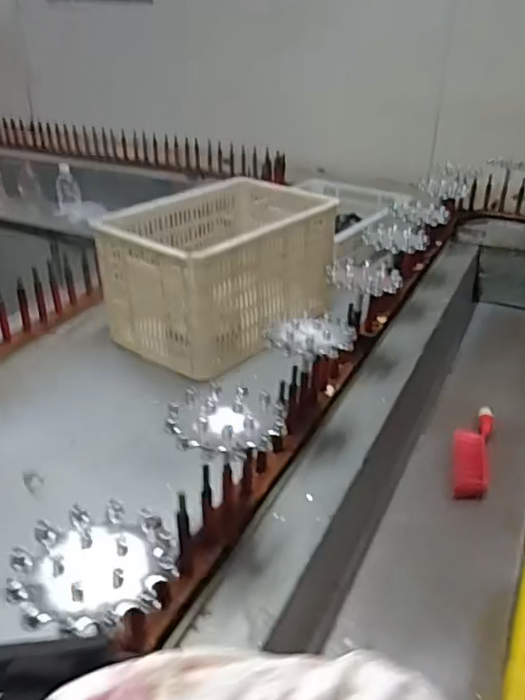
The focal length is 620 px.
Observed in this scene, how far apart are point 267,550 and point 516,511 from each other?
1.754 ft

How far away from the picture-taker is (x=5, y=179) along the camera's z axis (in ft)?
8.651

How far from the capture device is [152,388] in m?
1.145

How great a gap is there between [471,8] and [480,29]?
8.6 cm

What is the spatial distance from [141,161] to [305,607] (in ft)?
7.359

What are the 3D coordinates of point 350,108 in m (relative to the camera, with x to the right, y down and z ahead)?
(0.360, -0.977, 2.527)

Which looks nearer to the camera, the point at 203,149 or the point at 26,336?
the point at 26,336

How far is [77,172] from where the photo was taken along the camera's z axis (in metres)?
2.646

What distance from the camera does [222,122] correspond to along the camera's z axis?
278.0 cm

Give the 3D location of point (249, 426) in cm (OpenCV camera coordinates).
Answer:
(-1.7, 9.6, 77.4)

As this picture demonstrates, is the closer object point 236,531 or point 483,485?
point 236,531

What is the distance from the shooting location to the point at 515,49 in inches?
79.11

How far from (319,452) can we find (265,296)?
41.0cm

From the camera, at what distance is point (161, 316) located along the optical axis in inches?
47.11

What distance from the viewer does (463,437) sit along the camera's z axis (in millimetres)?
1276

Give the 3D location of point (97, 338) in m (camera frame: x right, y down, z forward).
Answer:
(-0.353, -0.024, 1.338)

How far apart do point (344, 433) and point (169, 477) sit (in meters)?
0.306

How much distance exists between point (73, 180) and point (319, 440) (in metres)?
2.022

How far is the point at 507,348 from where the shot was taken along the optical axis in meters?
1.640

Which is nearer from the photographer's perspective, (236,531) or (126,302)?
(236,531)

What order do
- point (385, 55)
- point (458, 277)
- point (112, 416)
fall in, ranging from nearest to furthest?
point (112, 416) < point (458, 277) < point (385, 55)

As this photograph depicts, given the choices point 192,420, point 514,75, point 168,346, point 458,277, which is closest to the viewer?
point 192,420

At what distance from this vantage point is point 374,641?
3.021 ft
